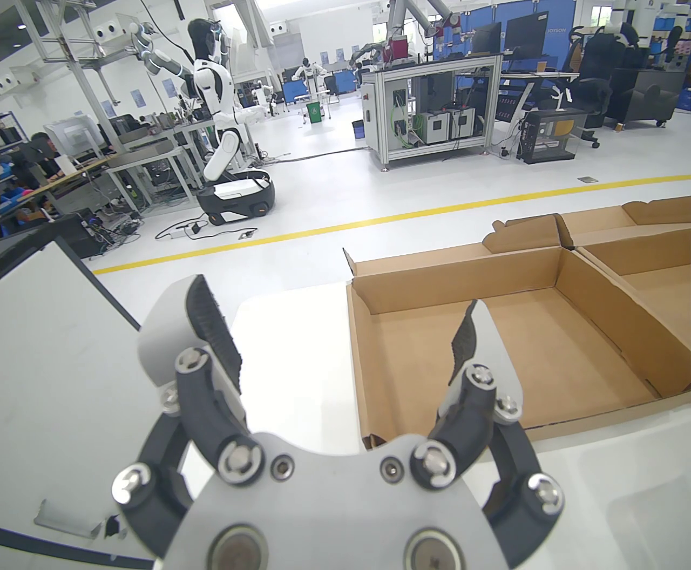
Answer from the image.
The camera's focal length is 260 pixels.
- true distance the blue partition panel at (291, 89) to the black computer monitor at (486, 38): 456.2 cm
